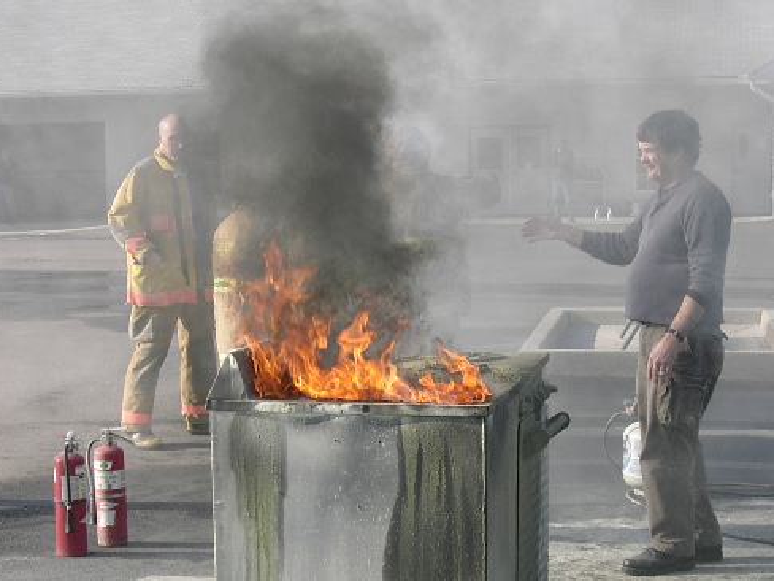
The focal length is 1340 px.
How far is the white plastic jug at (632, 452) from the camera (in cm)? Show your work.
Opposite edges: (632, 422), (634, 490)
True span ≈ 27.7 cm
Span in pixels = √((634 − 632)² + (490 − 422)²) = 68 px
Depth = focal length × true span / span in pixels = 1340 × 27.7 / 68 = 545.9 cm
